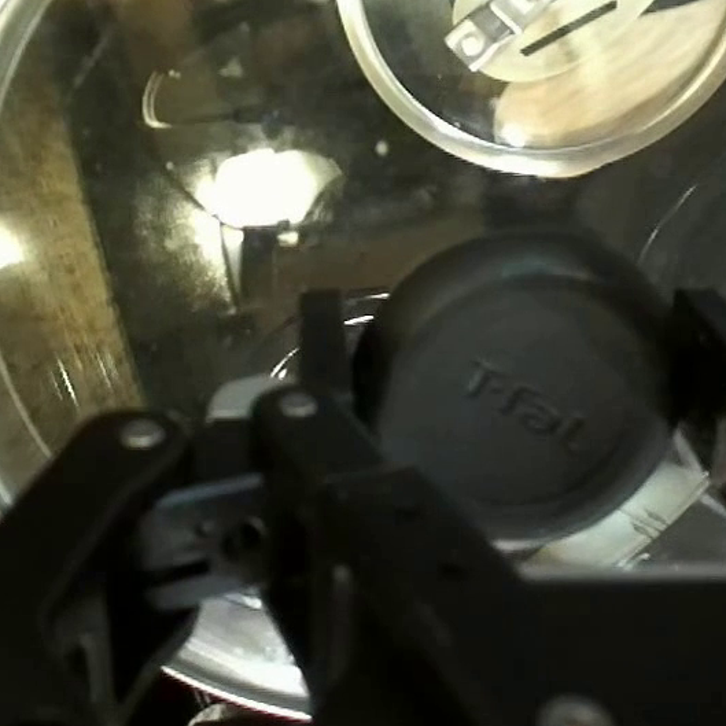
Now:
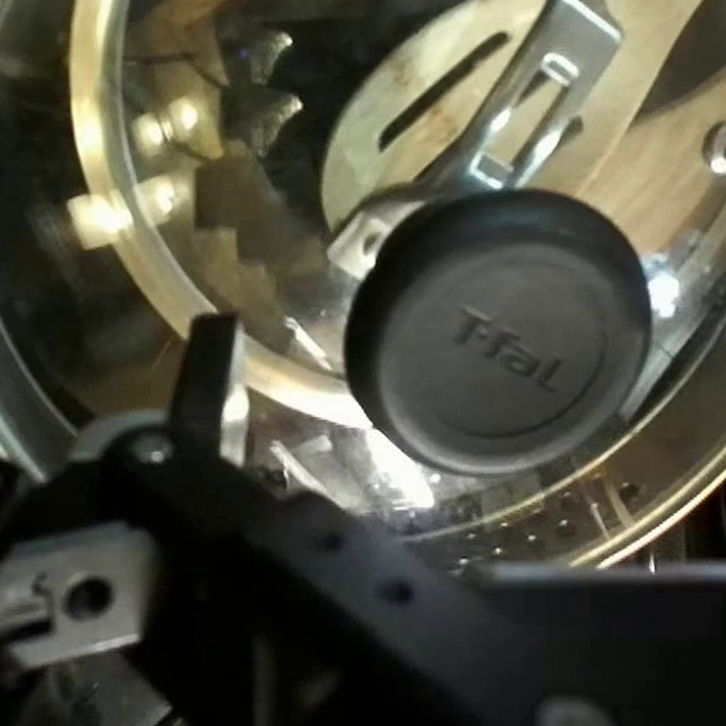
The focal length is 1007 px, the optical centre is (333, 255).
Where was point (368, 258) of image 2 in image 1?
[467, 44]
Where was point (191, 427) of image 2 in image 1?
on the gripper
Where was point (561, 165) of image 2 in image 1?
[602, 25]
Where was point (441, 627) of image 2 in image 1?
on the gripper
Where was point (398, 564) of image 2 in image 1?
on the gripper
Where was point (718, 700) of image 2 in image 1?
on the gripper
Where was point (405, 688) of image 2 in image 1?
on the gripper
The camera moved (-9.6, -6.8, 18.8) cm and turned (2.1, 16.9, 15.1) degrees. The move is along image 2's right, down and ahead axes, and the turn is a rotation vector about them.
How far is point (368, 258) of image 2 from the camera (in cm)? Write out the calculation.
Match in image 1: (467, 44)
Lens distortion: small
With the camera's turn undone = (467, 44) rotated by (-2.1, -16.9, -15.1) degrees = (116, 91)
Disparity in x = 116 − 368 = -252 px
Pixels from centre = 116 − 333 = -217 px
Depth = (focal length × move right − pixels from centre × move ahead) ÷ disparity = (1007 × (-9.6) − (-217) × 18.8) ÷ (-252) = (-9667.2 − (-4079.6)) ÷ (-252) = -5587.6 ÷ (-252) = 22.2 cm
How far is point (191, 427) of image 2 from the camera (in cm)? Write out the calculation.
Match in image 1: it moves with the camera, so can't triangulate
Depth by eye ≈ 12.4 cm
